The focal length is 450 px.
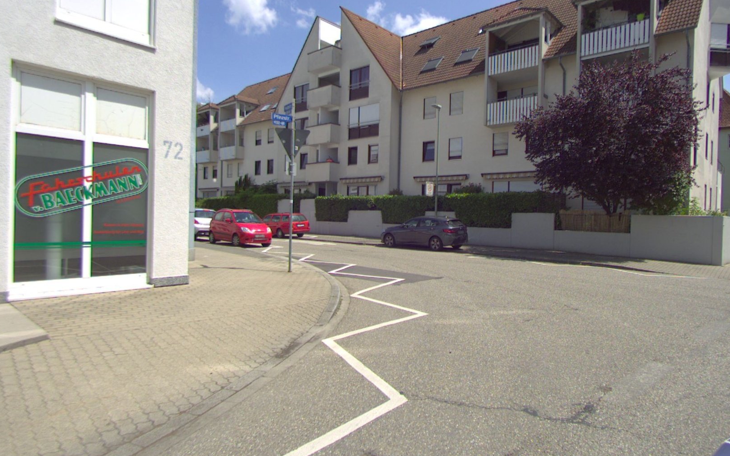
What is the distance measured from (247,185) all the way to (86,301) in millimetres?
36626

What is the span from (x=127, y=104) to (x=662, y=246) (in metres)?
17.8

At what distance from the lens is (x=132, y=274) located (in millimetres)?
7885

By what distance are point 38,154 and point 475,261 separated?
11.7 m

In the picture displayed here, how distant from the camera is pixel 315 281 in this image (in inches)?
365

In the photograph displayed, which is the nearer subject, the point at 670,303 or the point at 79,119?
the point at 79,119

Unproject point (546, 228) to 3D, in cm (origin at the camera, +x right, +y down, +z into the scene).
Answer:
(805, 4, 1952)

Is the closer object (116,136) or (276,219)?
(116,136)

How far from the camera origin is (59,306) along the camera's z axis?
20.8 ft

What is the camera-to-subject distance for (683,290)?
30.4ft

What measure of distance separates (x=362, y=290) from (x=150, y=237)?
13.0 ft

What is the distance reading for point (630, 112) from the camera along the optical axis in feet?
52.1

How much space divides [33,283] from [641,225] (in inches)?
736

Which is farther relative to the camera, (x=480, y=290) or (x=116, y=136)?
(x=480, y=290)

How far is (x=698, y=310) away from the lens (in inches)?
285

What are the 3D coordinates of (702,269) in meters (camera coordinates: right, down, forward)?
(10.92, 1.28, 14.08)

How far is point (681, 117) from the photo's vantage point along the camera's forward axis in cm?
1514

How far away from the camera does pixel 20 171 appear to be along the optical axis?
673cm

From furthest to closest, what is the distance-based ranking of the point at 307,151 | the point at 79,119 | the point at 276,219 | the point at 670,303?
the point at 307,151 → the point at 276,219 → the point at 670,303 → the point at 79,119

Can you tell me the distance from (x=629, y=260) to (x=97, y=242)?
51.5ft

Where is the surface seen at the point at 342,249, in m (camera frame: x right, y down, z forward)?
(-0.89, 0.84, 18.05)

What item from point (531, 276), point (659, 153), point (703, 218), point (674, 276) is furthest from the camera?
point (659, 153)

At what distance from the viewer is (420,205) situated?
2403 centimetres
